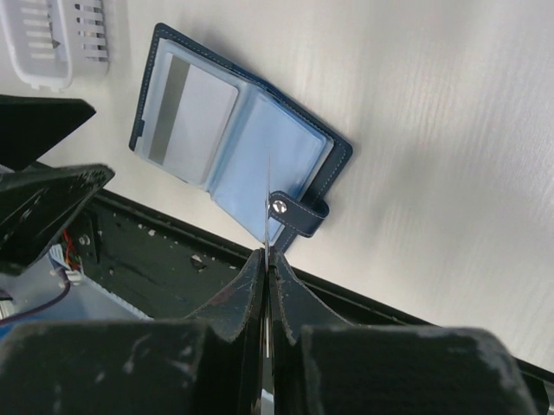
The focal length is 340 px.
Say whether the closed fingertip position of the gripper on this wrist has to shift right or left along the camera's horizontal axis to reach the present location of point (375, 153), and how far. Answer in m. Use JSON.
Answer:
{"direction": "right", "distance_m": 0.062}

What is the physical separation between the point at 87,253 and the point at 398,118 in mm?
398

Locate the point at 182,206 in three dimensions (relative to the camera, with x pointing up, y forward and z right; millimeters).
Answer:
(4, 312, -87)

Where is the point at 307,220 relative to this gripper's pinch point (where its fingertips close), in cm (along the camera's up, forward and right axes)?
(1.4, 6.9, 2.3)

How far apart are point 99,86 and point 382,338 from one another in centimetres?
37.1

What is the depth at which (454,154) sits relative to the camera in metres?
0.178

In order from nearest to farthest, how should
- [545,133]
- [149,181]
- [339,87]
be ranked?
[545,133] → [339,87] → [149,181]

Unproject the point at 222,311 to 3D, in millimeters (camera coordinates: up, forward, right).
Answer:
(-24, 80, -13)

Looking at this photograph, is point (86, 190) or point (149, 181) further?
point (149, 181)

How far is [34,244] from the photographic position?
20.6 cm

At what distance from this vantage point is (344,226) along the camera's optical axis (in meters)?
0.226

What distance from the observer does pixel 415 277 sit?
21.0 centimetres

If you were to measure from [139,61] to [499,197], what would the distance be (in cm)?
28.4

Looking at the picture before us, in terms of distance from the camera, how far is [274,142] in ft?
0.736

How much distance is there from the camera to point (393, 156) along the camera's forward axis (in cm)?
19.6

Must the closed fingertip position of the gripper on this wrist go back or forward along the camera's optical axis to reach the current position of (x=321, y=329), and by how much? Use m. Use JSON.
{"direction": "back", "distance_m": 0.116}

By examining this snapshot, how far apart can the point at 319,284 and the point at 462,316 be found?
0.096 m

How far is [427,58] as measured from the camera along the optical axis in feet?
0.564

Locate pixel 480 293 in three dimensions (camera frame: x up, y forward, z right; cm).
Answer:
(-4.7, 19.2, 11.6)

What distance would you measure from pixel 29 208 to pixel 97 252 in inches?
9.37

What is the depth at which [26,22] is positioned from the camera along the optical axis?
1.041ft

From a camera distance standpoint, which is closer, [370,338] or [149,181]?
[370,338]

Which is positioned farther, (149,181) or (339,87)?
(149,181)

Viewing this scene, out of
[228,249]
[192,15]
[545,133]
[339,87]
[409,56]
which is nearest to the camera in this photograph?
[545,133]

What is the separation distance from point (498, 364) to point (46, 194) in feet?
0.737

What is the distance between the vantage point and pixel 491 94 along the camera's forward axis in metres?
0.162

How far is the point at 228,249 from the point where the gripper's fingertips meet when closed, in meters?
0.156
